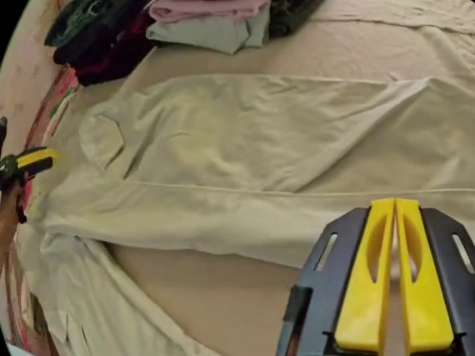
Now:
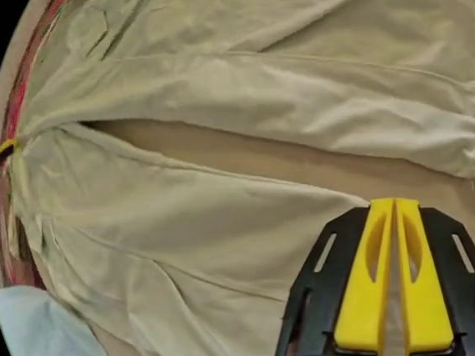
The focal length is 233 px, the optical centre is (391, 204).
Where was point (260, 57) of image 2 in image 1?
[298, 197]
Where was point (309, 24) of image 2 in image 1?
[336, 158]
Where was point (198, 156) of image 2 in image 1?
[249, 294]
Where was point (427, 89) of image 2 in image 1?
[453, 206]
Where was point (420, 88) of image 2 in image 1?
[447, 207]
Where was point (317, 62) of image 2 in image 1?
[352, 196]
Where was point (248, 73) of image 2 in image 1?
[289, 214]
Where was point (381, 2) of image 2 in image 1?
[397, 127]
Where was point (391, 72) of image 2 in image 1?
[419, 196]
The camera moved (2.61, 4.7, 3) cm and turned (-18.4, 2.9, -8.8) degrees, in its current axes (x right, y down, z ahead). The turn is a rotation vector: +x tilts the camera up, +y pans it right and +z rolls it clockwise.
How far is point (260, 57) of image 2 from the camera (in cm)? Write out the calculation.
Match in image 1: (298, 197)
Lens distortion: too large to triangulate
Estimated depth ~ 18.3 cm
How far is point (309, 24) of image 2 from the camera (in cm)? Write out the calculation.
Match in image 1: (336, 158)
Lens distortion: too large to triangulate
Estimated depth ~ 19.1 cm
